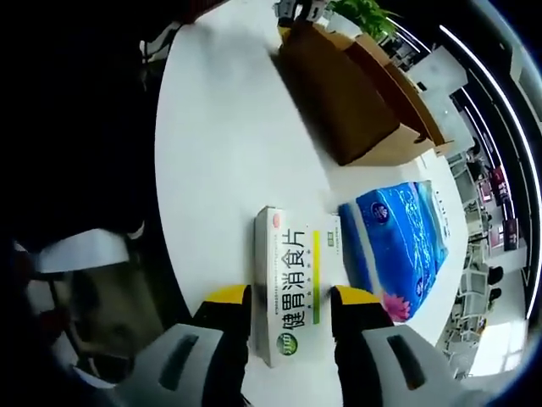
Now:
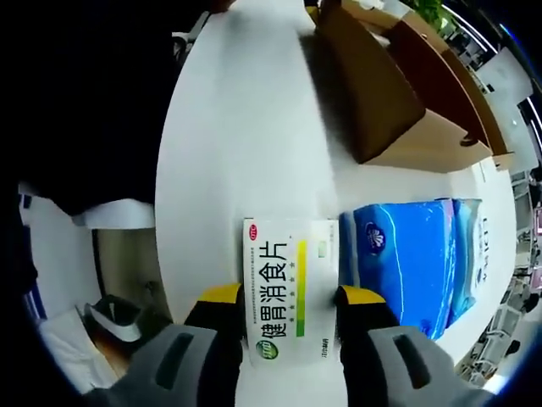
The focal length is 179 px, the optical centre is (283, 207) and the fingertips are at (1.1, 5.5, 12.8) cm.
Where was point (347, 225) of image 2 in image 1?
[349, 214]
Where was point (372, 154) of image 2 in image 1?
[352, 158]
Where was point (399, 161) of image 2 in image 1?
[369, 161]
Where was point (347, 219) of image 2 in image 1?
[349, 209]
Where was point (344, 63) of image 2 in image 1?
[318, 82]
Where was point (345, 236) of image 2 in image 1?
[348, 225]
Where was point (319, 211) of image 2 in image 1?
[323, 207]
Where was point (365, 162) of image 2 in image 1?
[346, 164]
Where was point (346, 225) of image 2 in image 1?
[348, 214]
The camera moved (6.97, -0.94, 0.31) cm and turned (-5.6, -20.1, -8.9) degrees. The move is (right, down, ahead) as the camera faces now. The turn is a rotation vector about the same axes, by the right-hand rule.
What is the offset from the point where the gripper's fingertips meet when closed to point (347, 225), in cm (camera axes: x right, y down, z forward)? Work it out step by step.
Same point in image 1: (349, 214)
Lens distortion: small
With the camera's turn undone = (349, 214) rotated by (5.6, 20.1, 8.9) degrees = (433, 214)
Disparity in x = 433 - 347 = 86 px
Pixels from centre = 433 - 283 = 150 px
Depth = (focal length * move right - pixels from centre * move ahead) / disparity = (179 * 6.97 - 150 * 0.31) / 86 = (1247.63 - 46.5) / 86 = 1201.13 / 86 = 14.0 cm
Right of the camera ≈ 5.3 cm
Down from the camera ≈ 1.4 cm
From the fingertips = (right, down, depth) - fingertips = (5.3, 1.4, 14.0) - (1.1, 5.5, 12.8) = (4.2, -4.1, 1.2) cm
Between the fingers? no
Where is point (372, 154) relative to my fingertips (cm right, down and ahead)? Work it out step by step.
Same point in image 1: (352, 158)
Lens distortion: significant, but it mostly cancels in the depth
With the camera's turn undone = (352, 158) rotated by (5.6, 20.1, 8.9) degrees = (455, 144)
Disparity in x = 455 - 372 = 83 px
Pixels from centre = 455 - 283 = 172 px
Depth = (focal length * move right - pixels from centre * move ahead) / disparity = (179 * 6.97 - 172 * 0.31) / 83 = (1247.63 - 53.32) / 83 = 1194.31 / 83 = 14.4 cm
Right of the camera ≈ 8.1 cm
Down from the camera ≈ -4.9 cm
From the fingertips = (right, down, depth) - fingertips = (8.1, -4.9, 14.4) - (1.1, 5.5, 12.8) = (7.0, -10.4, 1.6) cm
Between the fingers? no
